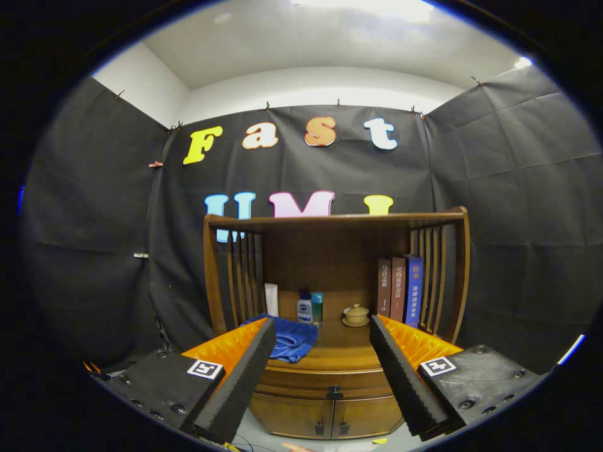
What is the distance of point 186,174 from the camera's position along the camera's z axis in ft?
3.967

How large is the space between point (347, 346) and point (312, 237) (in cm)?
43.2

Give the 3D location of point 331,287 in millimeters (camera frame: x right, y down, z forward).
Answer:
(105, 248, 691)

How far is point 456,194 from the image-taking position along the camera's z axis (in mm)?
888

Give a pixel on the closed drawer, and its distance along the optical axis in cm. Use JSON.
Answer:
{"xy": [326, 380], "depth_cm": 32.9}

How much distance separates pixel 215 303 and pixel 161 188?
1.234 m

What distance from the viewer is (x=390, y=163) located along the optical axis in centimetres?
110.5

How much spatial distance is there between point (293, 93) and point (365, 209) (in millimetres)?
1281

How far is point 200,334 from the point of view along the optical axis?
106.1 cm

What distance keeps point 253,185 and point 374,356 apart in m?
1.094

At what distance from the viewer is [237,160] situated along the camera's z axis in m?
1.203

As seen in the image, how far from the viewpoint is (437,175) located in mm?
1042

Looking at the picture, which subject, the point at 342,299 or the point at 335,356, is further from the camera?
the point at 342,299

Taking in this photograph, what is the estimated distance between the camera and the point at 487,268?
638 mm

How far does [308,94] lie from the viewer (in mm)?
1344

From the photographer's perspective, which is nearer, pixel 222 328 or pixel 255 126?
pixel 222 328

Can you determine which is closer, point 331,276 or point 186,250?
point 331,276

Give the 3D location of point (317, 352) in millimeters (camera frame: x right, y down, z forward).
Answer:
(32, 373, 434)
